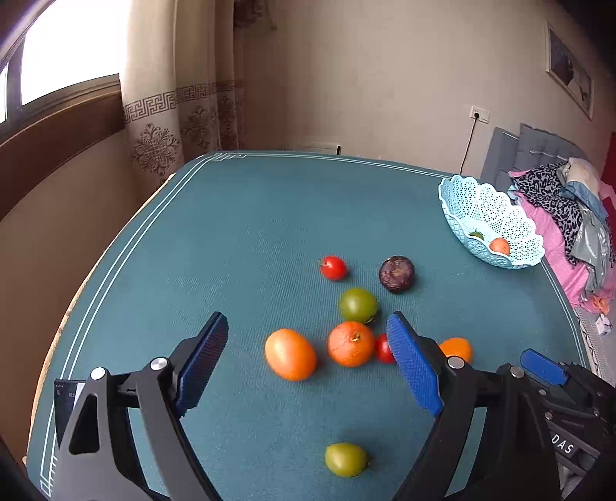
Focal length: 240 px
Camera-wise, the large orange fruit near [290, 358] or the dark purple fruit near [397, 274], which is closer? the large orange fruit
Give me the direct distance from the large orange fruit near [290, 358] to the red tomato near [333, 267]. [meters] approx. 0.110 meters
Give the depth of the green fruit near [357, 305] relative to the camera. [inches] approx. 8.0 inches
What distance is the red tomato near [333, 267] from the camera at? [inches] approx. 9.6 inches
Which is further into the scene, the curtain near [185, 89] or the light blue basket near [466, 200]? the curtain
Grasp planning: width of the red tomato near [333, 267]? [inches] approx. 1.1 inches
